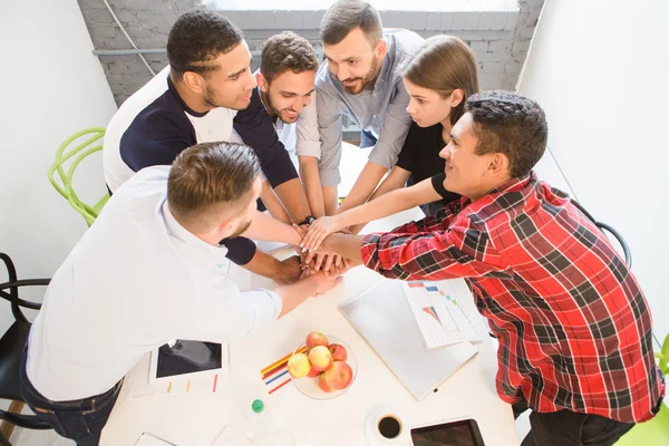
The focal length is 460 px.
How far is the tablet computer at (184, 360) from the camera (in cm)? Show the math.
Endpoints: (149, 364), (229, 354)
Real size ≈ 24.0 cm
Apparent size = √((229 - 149)² + (364 - 354)²) = 81 px
Distance from the camera = focal length · real size / apparent size = 460 · 24.0 / 81 = 136.3 cm
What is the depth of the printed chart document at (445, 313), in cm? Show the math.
Endpoints: (403, 282), (487, 333)
Real size ≈ 32.4 cm
Apparent size = √((487 - 403)² + (333 - 282)²) = 98 px
Distance from the camera = focal length · real size / apparent size = 460 · 32.4 / 98 = 152.1 cm
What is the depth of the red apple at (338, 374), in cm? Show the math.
Endpoints: (319, 377), (353, 377)
Real size ≈ 9.6 cm
Apparent size = 353 - 319 = 34 px
Distance from the camera = focal length · real size / apparent size = 460 · 9.6 / 34 = 129.9 cm
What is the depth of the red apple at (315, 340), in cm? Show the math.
Endpoints: (305, 340), (328, 340)
Real size ≈ 7.0 cm
Apparent size = 328 - 305 = 23 px
Distance from the camera = focal length · real size / apparent size = 460 · 7.0 / 23 = 140.0 cm
